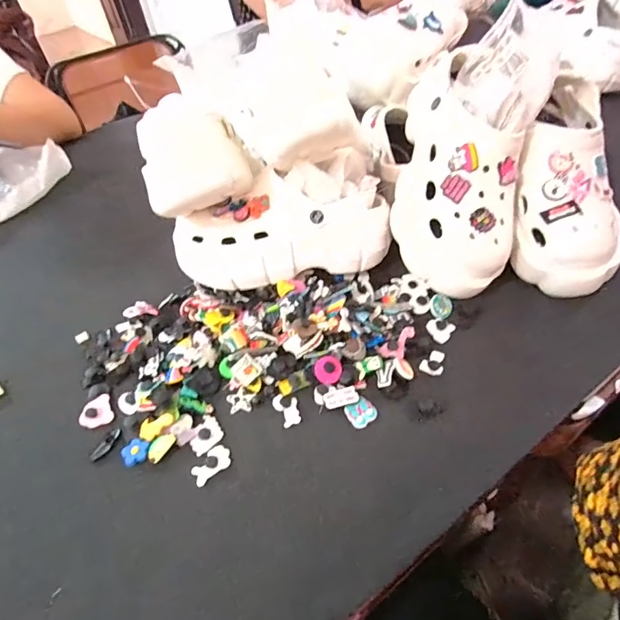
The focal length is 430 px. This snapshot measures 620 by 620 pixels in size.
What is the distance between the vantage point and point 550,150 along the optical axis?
438 mm

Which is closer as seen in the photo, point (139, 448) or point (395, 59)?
point (139, 448)

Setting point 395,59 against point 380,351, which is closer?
point 380,351

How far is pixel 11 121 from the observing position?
33.17 inches

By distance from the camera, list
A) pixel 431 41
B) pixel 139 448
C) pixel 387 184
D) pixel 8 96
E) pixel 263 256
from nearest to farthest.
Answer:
pixel 139 448 < pixel 263 256 < pixel 387 184 < pixel 431 41 < pixel 8 96

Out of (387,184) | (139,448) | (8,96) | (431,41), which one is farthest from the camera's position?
(8,96)

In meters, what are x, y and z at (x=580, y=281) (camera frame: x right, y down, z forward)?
(0.280, -0.029, 0.443)

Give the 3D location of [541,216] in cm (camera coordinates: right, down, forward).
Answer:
(23.5, -9.4, 43.3)

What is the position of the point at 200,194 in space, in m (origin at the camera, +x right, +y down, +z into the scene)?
(-0.107, -0.113, 0.417)

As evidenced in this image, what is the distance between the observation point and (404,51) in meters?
0.589

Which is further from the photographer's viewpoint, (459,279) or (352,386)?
(459,279)

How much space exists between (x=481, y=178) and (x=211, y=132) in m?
0.273

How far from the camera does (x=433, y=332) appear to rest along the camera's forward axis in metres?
0.446

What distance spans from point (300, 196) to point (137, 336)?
0.768ft

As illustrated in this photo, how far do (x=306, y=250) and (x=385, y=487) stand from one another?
25.3 centimetres

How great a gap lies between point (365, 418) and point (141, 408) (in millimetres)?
212

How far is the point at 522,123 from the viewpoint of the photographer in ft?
1.401

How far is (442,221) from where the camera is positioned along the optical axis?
0.432 meters

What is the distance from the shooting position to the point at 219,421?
0.398 m

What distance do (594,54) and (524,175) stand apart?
0.535m

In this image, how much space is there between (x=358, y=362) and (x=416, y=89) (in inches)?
12.78

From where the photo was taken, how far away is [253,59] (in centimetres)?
78.7

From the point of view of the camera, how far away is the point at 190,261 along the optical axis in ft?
1.610
